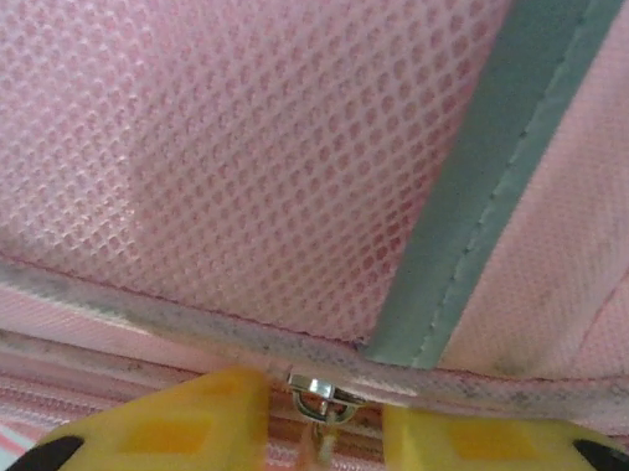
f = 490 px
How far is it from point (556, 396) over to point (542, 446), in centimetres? 1.0
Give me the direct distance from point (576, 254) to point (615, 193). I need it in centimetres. 1.0
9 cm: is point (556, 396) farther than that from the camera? No
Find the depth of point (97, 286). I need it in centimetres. 7.3
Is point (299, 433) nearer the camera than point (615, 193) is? No
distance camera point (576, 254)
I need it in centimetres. 6.7
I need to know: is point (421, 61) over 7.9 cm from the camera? No
